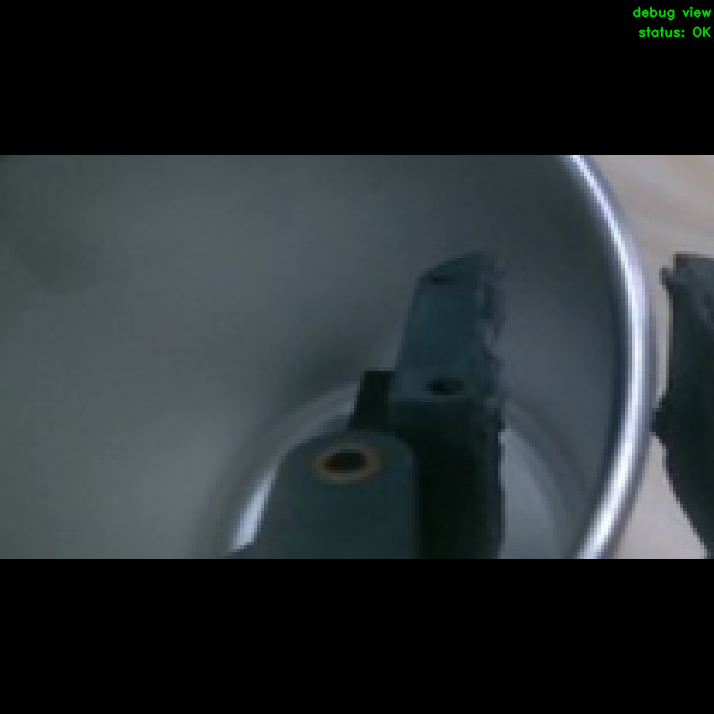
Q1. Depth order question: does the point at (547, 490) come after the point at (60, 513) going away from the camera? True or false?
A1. True.

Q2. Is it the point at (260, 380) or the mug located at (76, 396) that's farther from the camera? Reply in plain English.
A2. Comparing how far the point at (260, 380) and the mug located at (76, 396) are from the camera, the farther is the point at (260, 380).

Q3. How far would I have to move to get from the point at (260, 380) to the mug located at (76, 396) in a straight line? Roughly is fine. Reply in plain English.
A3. The real-world distance between the point at (260, 380) and the mug located at (76, 396) is approximately 3 centimeters.

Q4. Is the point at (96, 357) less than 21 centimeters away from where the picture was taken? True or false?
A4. True.

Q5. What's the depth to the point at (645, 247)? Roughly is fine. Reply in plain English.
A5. Measured from the camera, the point at (645, 247) is 19 centimeters away.

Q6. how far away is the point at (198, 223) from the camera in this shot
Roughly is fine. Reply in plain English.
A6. The distance between the lens and the point at (198, 223) is 13 centimeters.

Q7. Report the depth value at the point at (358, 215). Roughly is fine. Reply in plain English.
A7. The point at (358, 215) sits 13 centimeters from the camera.

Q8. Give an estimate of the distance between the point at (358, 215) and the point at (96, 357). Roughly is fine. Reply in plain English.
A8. Measured in 3D, the distance from the point at (358, 215) to the point at (96, 357) is 4 centimeters.

